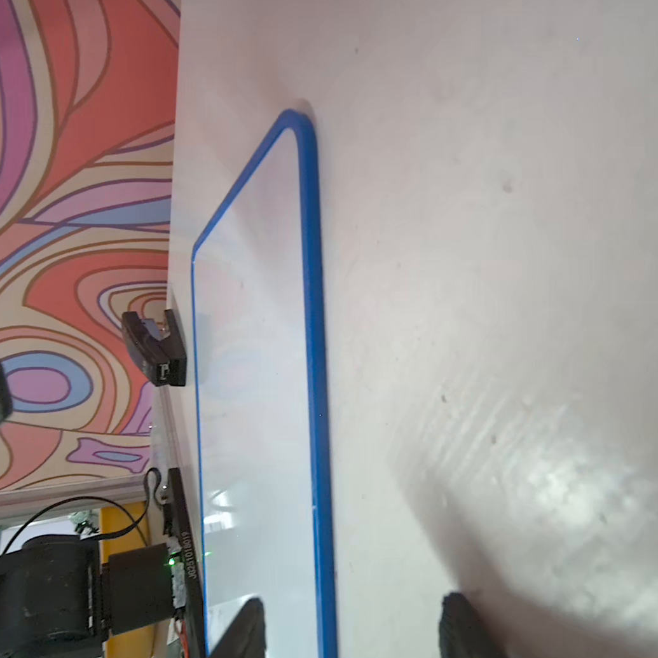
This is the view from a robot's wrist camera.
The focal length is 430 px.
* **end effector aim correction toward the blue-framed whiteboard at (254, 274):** 0.053 m left; 0.036 m up
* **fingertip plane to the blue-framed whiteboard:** 0.146 m
